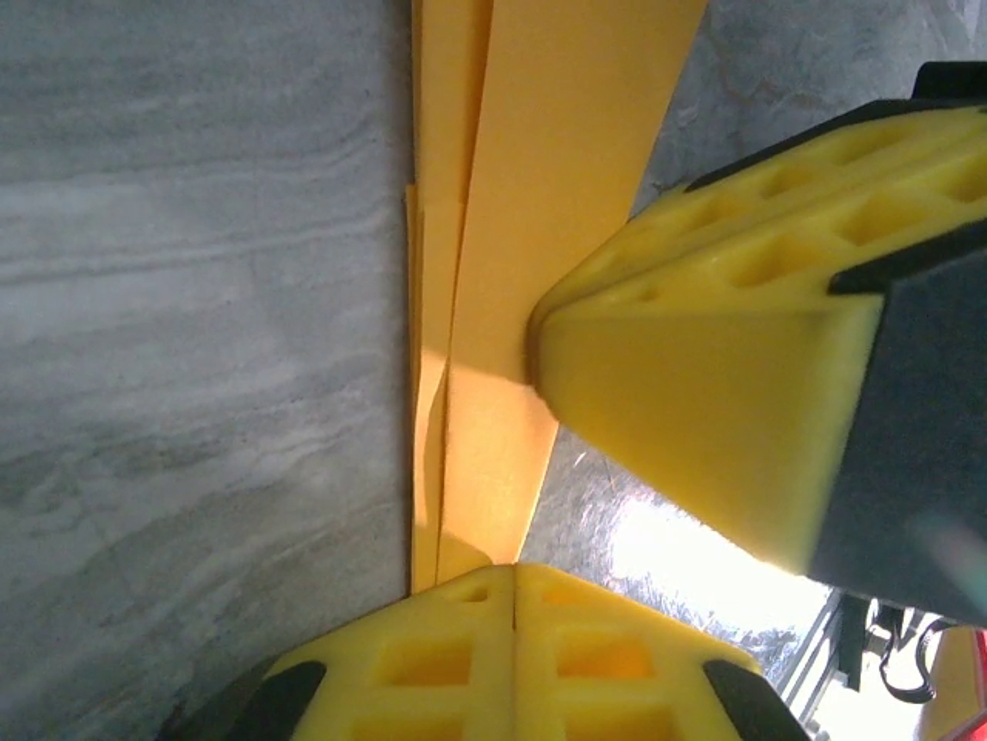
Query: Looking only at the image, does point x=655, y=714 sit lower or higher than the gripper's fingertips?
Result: lower
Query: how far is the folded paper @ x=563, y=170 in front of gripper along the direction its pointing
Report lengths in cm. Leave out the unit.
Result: 1.8
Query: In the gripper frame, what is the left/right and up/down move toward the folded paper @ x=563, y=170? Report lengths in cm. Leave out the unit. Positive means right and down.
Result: 0.7, -6.1
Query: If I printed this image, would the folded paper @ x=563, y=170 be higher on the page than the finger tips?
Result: yes
